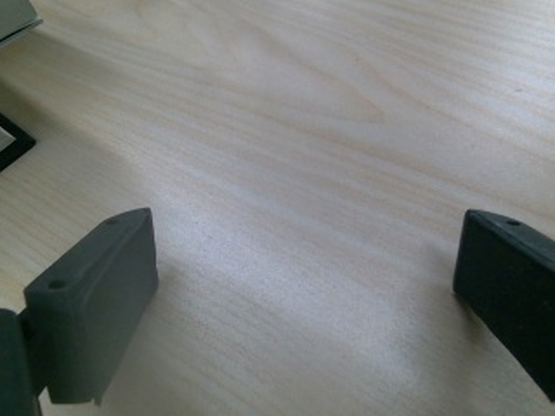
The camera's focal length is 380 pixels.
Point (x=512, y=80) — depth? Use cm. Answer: 14.0
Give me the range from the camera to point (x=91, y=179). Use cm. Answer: 11.8
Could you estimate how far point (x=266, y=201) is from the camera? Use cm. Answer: 11.4
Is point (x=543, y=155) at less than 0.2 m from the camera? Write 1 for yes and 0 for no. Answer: 1
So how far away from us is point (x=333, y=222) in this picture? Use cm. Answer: 11.1
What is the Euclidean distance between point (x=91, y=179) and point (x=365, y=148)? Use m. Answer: 0.088
